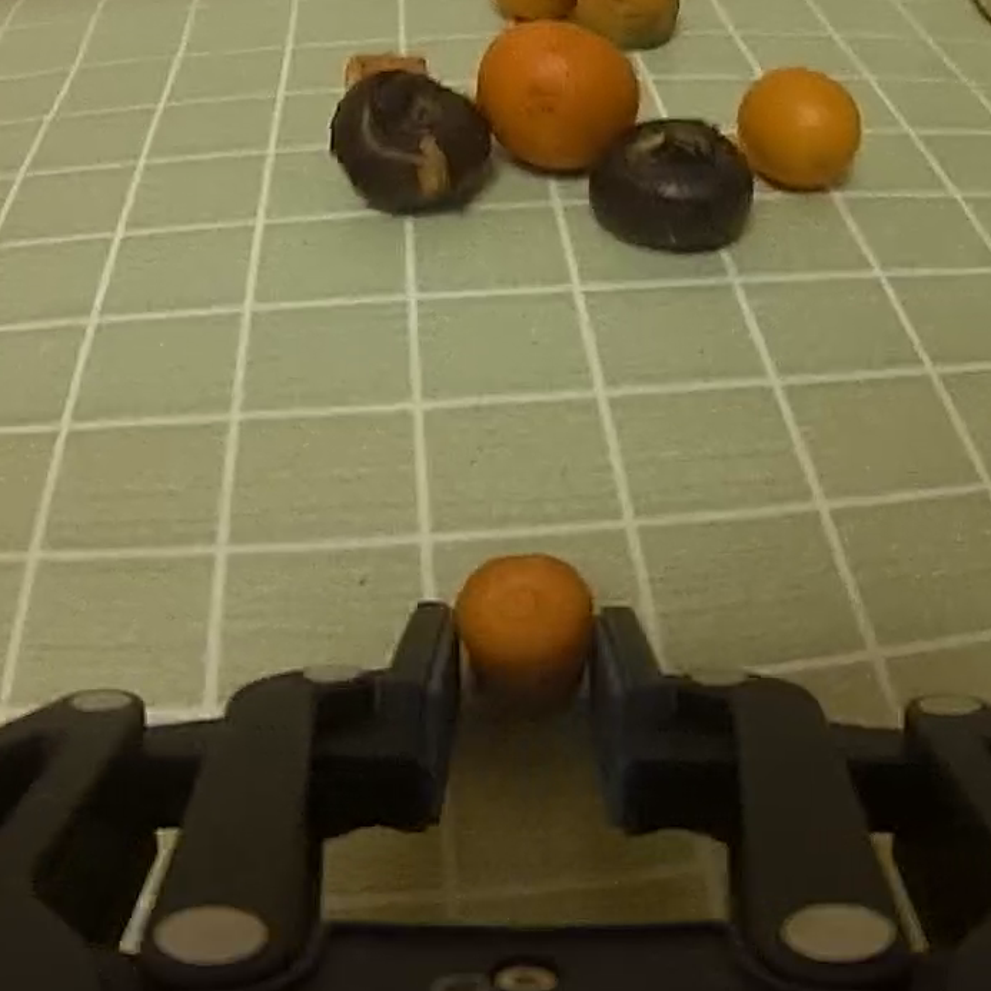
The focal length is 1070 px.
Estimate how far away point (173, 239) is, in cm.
25.4
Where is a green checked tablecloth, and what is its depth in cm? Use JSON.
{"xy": [984, 439], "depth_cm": 21.0}
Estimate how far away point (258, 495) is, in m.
0.20
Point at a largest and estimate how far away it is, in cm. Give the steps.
Pixel: (558, 95)
Opposite edges: (499, 144), (606, 41)
Apparent size = sqrt((606 - 499)^2 + (144 - 41)^2) = 149 px
Real size: about 3.8 cm
Depth = focal length * real size / apparent size = 1070 * 3.8 / 149 = 27.3 cm
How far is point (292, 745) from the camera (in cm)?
8.7
